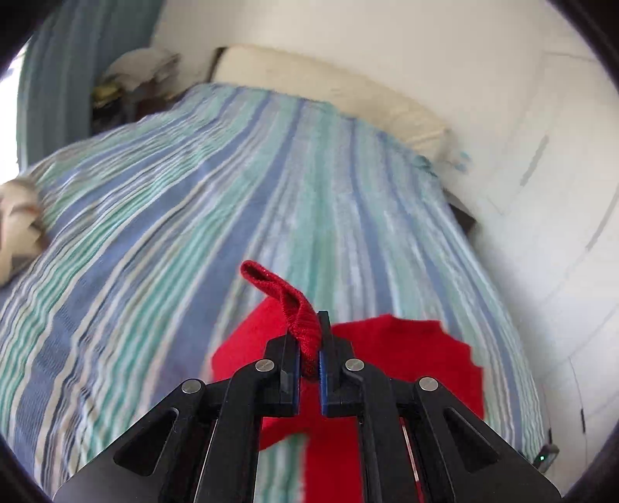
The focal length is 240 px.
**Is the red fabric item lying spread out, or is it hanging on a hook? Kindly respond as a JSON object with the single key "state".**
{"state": "lying spread out"}

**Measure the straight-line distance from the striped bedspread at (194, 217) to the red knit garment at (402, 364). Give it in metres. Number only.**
0.503

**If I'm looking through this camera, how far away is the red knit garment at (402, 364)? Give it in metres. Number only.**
0.359

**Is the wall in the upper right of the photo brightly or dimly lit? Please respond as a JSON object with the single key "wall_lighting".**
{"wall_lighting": "bright"}

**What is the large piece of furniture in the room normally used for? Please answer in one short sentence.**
It is normally used for sleeping or resting.

